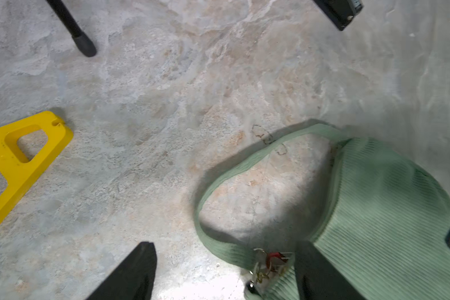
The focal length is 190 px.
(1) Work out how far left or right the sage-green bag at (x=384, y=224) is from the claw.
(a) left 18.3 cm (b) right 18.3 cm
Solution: b
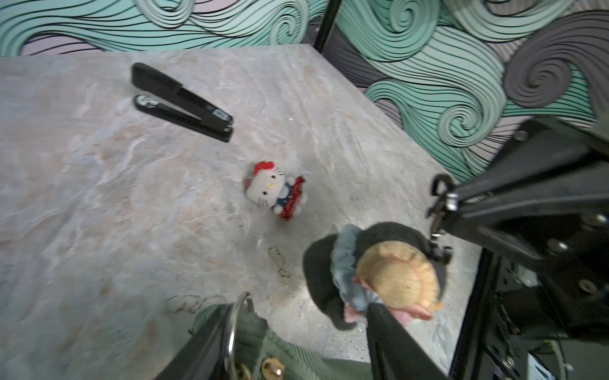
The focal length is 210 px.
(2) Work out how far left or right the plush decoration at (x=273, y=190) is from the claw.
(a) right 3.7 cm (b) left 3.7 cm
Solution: b
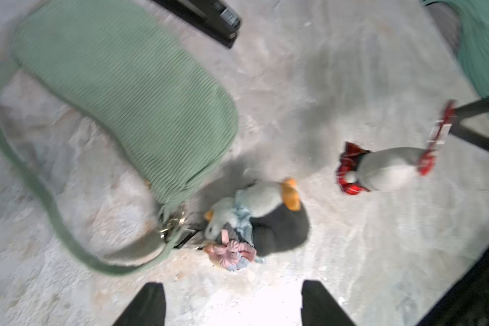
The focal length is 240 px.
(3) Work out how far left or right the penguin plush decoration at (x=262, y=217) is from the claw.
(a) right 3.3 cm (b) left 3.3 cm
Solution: a
